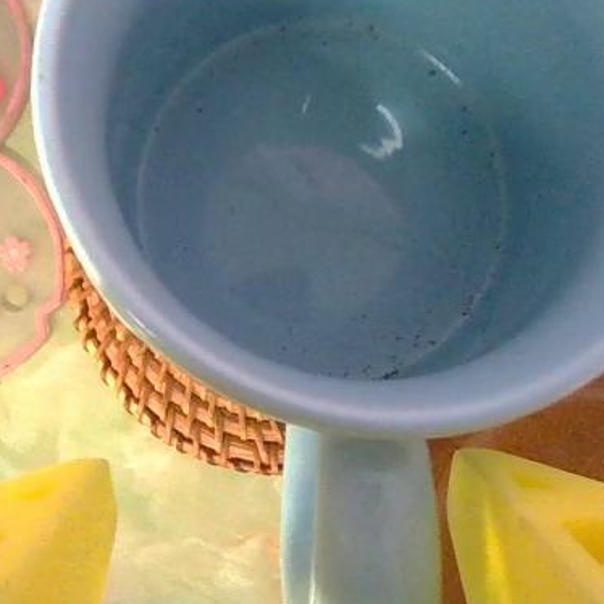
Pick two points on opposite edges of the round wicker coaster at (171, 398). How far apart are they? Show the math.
Real size ≈ 6.7 cm
Opposite edges: (71, 306), (274, 476)
Size in the image = sqrt((274 - 71)^2 + (476 - 306)^2) = 265 px
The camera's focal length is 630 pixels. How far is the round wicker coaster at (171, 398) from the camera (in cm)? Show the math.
Distance = focal length * real size / size in the image = 630 * 6.7 / 265 = 15.9 cm
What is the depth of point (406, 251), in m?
0.128
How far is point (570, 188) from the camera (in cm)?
10.0
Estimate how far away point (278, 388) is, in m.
0.072
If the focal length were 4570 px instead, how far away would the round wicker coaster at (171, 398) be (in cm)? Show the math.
Distance = focal length * real size / size in the image = 4570 * 6.7 / 265 = 115.5 cm
